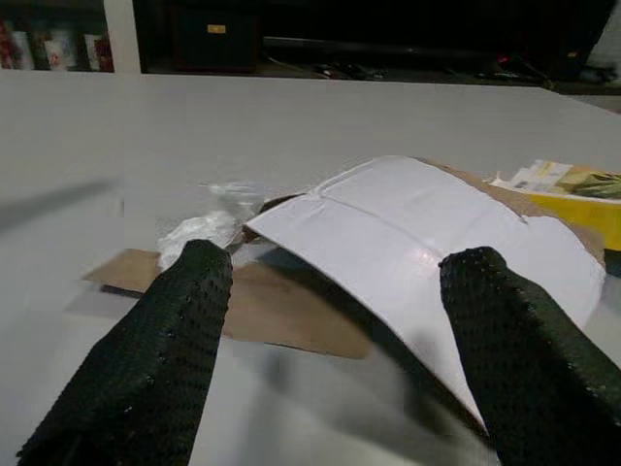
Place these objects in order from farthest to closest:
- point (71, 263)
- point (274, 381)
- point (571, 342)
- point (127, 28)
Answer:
point (127, 28) → point (71, 263) → point (274, 381) → point (571, 342)

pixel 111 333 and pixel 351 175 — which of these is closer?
pixel 111 333

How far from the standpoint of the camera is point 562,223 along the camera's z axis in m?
0.22

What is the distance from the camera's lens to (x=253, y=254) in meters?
0.26

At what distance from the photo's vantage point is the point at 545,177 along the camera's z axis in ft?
1.09

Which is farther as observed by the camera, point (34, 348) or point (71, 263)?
point (71, 263)

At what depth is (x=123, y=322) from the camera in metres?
0.07

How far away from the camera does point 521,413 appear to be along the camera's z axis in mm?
68

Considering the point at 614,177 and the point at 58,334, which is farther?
the point at 614,177

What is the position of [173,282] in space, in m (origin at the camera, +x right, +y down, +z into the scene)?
(-0.027, 0.011, 0.077)

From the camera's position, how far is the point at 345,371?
7.41 inches

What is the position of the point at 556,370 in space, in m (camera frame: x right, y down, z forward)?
(0.038, 0.022, 0.061)

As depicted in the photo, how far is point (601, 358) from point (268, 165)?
33.7 centimetres

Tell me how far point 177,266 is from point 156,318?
0.02m

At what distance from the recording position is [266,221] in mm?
207

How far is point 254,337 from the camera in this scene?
0.20 m

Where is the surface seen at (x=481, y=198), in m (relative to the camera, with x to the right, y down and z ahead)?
(0.100, -0.017, 0.227)

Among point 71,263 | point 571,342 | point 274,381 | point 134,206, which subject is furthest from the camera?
point 134,206

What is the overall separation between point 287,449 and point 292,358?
0.142ft

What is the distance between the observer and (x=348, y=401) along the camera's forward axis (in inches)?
6.89

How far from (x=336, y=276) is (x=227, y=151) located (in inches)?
10.36

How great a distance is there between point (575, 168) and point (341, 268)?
0.897ft

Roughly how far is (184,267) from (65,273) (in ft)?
0.61
